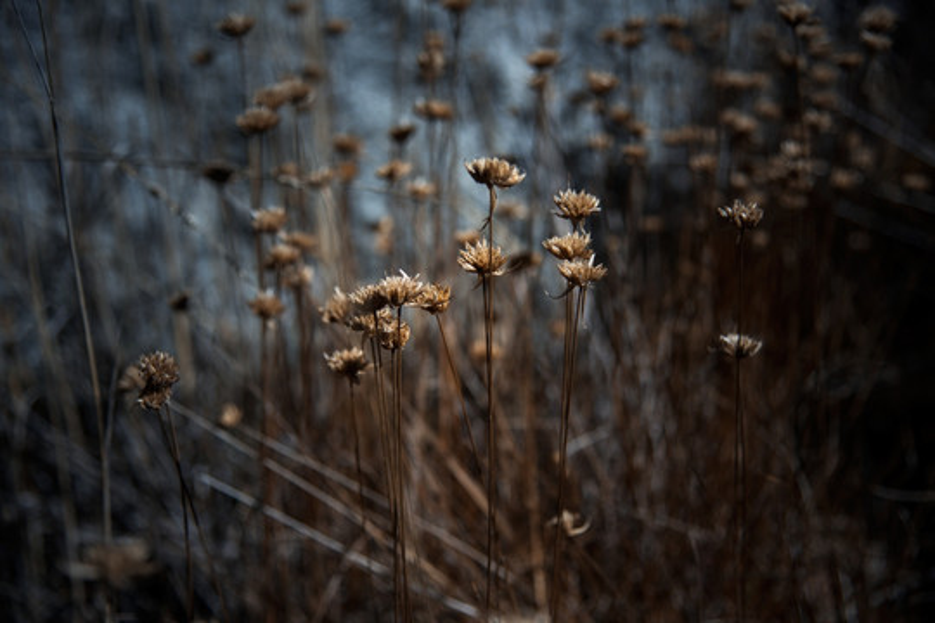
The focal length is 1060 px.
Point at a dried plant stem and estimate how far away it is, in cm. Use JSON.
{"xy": [489, 407], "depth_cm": 30.2}
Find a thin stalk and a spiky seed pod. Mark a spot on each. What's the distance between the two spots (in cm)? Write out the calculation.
Thin stalk: pixel (459, 390), depth ≈ 33.8 cm
Spiky seed pod: pixel (494, 172), depth ≈ 35.7 cm
Gap across the image ≈ 7.3 cm
Depth gap = 35.7 - 33.8 = 1.9 cm
Total distance = √(gap across the image² + depth gap²) = √(7.3² + 1.9²) = 7.5 cm
